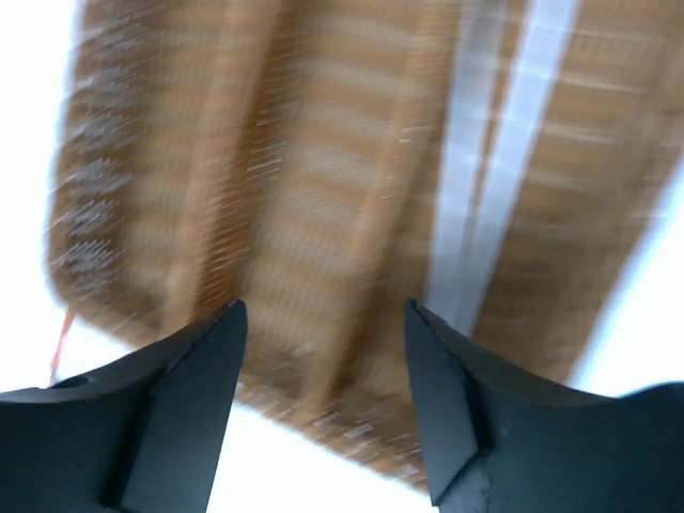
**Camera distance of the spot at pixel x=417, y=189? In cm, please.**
23.3 cm

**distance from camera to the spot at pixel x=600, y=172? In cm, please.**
20.7 cm

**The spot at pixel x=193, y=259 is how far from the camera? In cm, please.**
22.6 cm

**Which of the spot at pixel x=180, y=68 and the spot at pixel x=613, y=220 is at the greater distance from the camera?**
the spot at pixel x=180, y=68

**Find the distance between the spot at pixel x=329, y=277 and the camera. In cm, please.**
25.8 cm

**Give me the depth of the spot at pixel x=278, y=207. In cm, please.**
25.8 cm

